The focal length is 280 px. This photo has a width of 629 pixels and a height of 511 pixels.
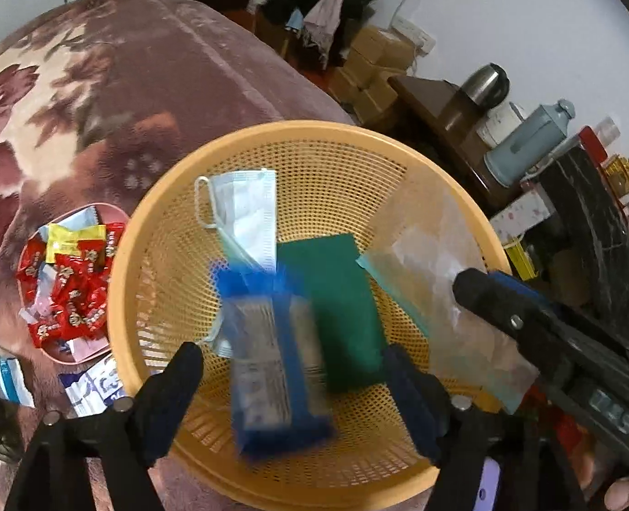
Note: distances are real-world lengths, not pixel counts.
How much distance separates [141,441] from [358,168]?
24.5cm

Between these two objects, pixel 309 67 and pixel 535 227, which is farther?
pixel 309 67

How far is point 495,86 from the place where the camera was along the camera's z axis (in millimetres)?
761

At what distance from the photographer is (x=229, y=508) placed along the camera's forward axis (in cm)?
15.3

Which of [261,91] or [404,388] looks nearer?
[404,388]

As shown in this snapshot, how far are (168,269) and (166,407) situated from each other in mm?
136

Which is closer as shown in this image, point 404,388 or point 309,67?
point 404,388

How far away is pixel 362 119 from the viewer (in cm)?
124.9

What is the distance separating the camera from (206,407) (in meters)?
0.157

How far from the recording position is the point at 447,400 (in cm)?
7.2

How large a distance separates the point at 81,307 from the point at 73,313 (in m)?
0.011

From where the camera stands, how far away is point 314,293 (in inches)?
9.78

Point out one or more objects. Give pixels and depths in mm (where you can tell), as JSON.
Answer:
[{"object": "green cloth", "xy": [338, 303], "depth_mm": 248}, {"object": "orange mesh basket", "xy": [392, 151]}, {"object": "face mask", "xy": [245, 214], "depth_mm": 233}, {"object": "blue wipes pack", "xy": [273, 366]}]

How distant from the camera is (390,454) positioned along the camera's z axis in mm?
141

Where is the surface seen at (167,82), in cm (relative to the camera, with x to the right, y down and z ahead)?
(-21.1, -26.3, 31.9)

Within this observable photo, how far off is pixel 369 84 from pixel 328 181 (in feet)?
3.937

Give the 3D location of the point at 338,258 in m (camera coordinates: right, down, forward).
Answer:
(0.023, 0.003, 0.267)

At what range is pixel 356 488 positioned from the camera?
0.110 meters
